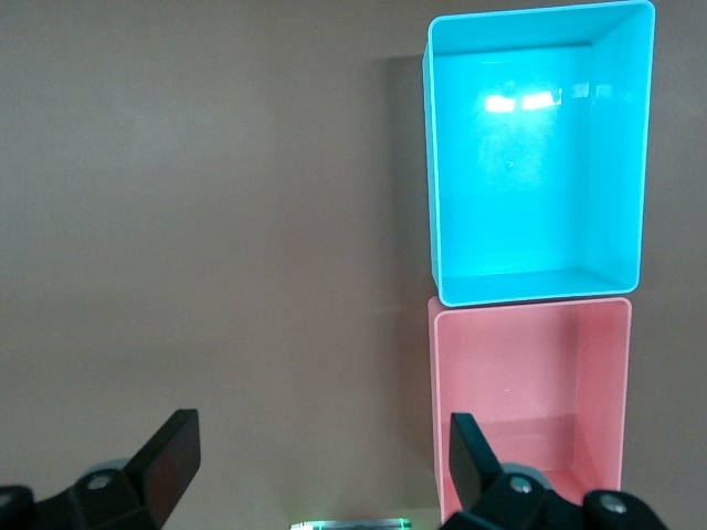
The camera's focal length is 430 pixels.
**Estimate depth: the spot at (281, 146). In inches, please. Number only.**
22.3

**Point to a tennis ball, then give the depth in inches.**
Tennis ball not visible.

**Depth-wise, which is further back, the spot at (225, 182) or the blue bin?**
spot at (225, 182)

